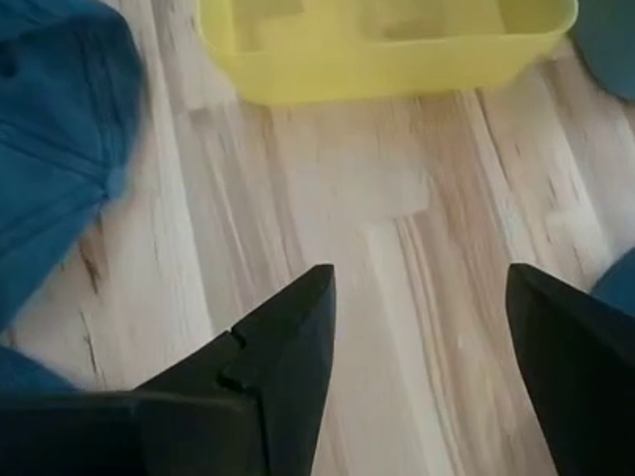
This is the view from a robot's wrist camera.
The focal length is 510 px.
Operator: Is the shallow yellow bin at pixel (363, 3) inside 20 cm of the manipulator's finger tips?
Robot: no
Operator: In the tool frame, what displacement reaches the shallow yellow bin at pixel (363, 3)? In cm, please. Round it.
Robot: left: 2 cm, then up: 6 cm, then forward: 25 cm
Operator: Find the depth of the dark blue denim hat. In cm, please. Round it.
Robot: 26 cm
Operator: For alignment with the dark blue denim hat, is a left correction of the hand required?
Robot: yes
